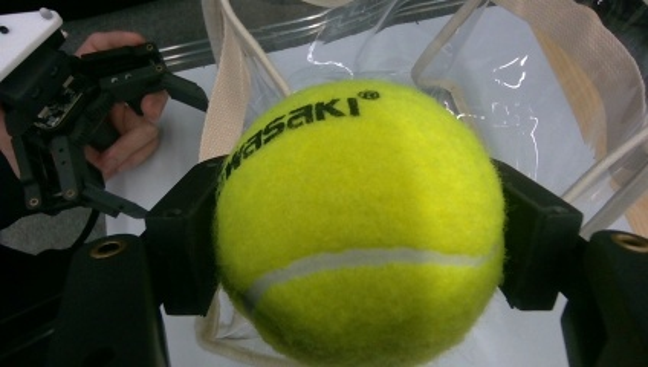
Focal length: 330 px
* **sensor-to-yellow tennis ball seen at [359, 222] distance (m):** 0.058
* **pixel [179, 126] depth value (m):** 0.360
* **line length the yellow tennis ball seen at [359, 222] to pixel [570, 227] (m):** 0.049
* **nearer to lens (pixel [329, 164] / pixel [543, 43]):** pixel [329, 164]
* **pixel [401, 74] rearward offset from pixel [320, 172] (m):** 0.289
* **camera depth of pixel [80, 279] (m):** 0.061
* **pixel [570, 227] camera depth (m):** 0.071
